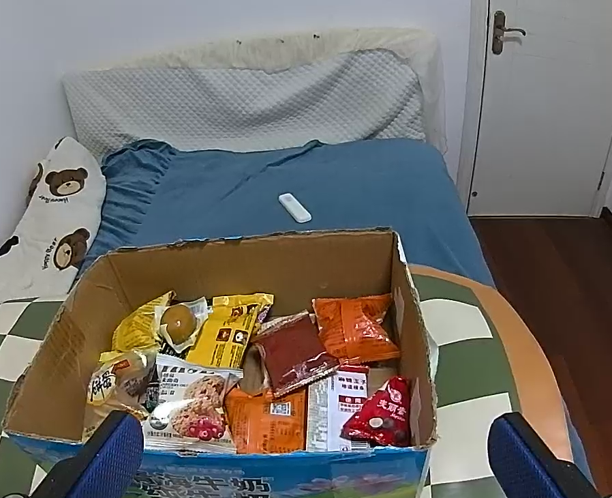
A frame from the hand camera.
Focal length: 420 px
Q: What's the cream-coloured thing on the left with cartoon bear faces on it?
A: It looks like a pillow with a teddy bear print.
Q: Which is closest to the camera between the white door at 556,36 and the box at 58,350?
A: the box
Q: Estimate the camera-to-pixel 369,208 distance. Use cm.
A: 125 centimeters
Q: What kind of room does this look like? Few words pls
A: A bedroom
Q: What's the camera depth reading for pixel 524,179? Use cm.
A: 180 centimeters
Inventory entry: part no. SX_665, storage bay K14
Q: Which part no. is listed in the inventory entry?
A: The part no. listed is SX_665.
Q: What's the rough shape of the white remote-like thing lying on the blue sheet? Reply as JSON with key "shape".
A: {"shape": "elongated rounded rectangle"}
